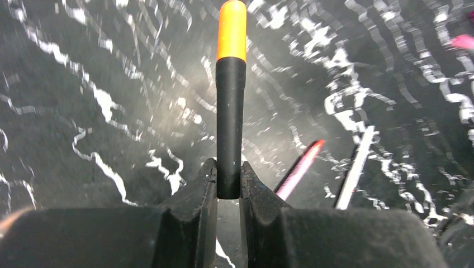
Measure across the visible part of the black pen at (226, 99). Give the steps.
Physical span ~ 1.4 cm
Endpoints: (216, 99), (243, 99)
Span in the image = 243 - 216 = 27 px
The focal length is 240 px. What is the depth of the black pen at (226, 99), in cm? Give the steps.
Distance = focal length * physical span / span in the image = 240 * 1.4 / 27 = 12.4 cm
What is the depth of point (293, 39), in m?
0.259
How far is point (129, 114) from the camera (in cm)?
22.0
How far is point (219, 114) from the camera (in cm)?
12.7
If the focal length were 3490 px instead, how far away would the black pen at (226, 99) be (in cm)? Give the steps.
Distance = focal length * physical span / span in the image = 3490 * 1.4 / 27 = 181.0 cm
